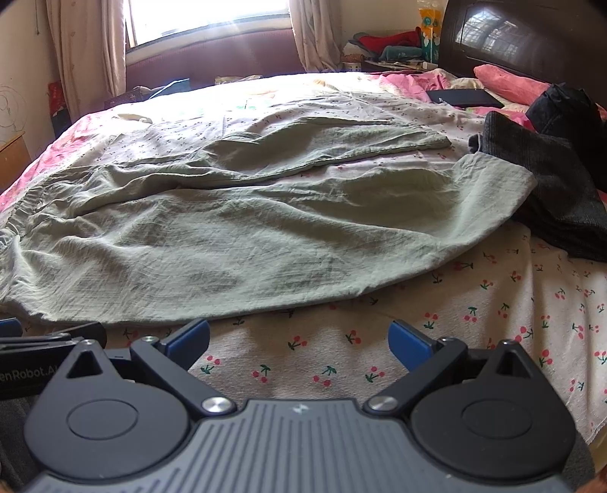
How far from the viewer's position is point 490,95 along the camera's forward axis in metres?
0.653

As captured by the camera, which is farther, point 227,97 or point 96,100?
point 96,100

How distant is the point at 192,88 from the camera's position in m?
1.751

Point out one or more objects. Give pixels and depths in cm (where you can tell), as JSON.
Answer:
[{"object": "dark headboard", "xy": [531, 42]}, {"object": "dark flat case", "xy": [463, 98], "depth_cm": 66.4}, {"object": "cherry-print sheet", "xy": [379, 360], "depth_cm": 17.0}, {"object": "dark grey garment", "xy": [550, 182]}]

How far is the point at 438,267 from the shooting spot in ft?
0.674

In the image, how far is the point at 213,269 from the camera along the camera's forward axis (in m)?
0.213

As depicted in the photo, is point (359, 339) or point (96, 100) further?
point (96, 100)

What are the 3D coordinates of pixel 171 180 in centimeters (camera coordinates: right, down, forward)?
(-15.4, -8.9, 30.5)

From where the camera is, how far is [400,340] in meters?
0.119

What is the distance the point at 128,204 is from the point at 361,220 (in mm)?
265

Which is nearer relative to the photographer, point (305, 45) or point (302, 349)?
point (302, 349)

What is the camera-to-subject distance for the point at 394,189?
268 mm

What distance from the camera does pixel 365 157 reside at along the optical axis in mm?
353

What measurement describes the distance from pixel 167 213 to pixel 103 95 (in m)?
2.257

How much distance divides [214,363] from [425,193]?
255mm

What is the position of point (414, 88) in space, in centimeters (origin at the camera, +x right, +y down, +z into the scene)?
(36.2, -52.7, 73.1)

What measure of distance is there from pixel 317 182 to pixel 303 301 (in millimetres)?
151

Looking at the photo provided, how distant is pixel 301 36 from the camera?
161.0 cm
